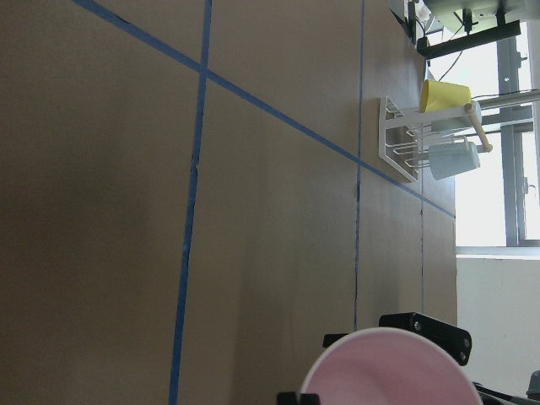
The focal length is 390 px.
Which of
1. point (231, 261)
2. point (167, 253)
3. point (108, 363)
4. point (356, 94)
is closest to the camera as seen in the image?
point (108, 363)

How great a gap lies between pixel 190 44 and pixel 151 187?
15.7cm

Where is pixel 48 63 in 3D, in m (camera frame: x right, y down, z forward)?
(-0.161, -0.103, 0.284)

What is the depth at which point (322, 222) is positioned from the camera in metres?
0.600

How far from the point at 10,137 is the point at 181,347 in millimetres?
229

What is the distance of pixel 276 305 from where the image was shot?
1.625 feet

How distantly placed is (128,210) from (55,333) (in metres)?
0.107

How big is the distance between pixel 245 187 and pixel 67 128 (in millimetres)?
209

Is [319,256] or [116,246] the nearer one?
[116,246]

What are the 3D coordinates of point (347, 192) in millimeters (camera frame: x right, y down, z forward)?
(132, -21, 677)

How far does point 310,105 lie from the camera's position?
58.9cm

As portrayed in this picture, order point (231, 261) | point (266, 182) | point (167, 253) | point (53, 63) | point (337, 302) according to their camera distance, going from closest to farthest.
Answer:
1. point (53, 63)
2. point (167, 253)
3. point (231, 261)
4. point (266, 182)
5. point (337, 302)

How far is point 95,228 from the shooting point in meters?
0.308

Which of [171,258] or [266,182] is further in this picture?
[266,182]

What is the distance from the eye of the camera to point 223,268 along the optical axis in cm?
42.1

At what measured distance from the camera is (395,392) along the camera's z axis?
26.7 cm

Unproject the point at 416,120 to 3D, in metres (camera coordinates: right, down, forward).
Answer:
(0.286, -0.166, 0.771)

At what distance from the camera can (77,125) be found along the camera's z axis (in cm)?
30.0

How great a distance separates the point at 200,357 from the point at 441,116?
0.618 m

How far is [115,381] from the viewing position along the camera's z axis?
0.314 meters

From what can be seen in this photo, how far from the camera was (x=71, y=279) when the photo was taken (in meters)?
0.291

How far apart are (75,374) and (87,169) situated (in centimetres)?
15.4

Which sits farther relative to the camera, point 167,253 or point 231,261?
point 231,261
